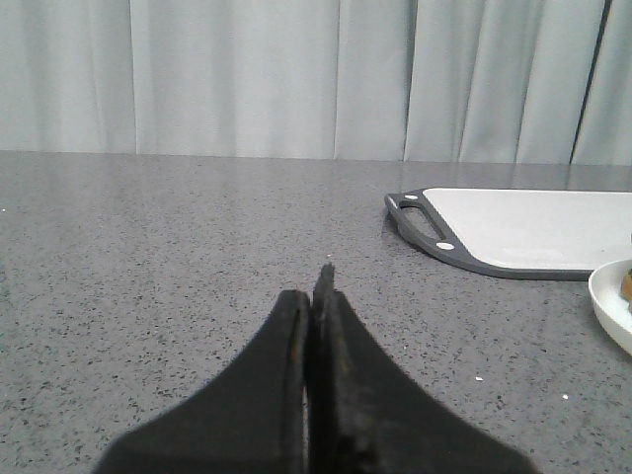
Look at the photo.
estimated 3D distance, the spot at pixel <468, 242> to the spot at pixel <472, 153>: 401 mm
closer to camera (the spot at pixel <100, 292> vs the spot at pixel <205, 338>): the spot at pixel <205, 338>
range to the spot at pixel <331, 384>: 81 mm
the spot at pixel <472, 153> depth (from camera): 806 mm
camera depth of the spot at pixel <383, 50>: 742 mm
